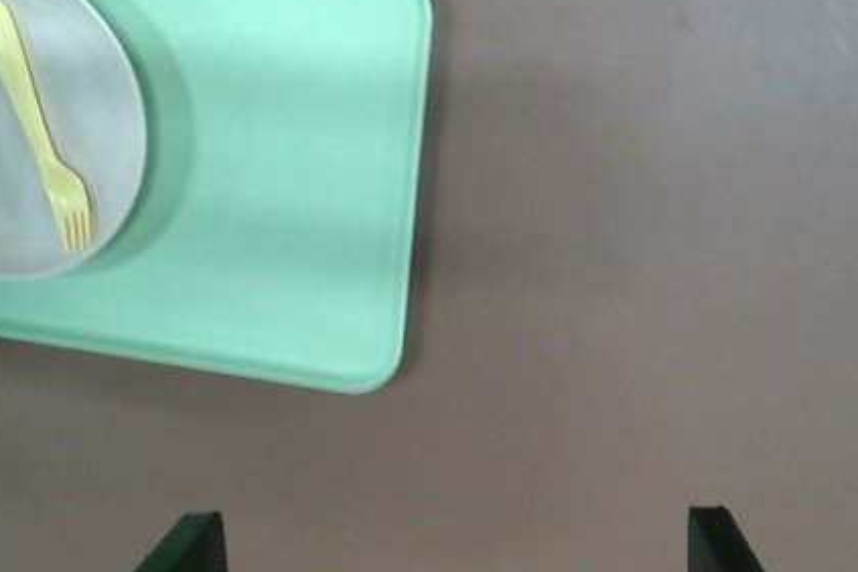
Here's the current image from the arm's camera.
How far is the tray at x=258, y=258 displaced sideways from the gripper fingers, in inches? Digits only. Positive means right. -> -5.7
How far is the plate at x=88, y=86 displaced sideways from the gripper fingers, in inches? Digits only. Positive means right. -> -9.6
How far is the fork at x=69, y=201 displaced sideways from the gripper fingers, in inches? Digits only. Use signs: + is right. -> -10.3
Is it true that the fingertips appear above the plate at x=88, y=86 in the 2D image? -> No
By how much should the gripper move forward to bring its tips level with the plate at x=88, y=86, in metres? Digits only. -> 0.331
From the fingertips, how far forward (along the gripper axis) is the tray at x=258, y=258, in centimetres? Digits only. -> 33.3
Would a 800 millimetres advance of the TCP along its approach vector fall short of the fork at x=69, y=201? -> No
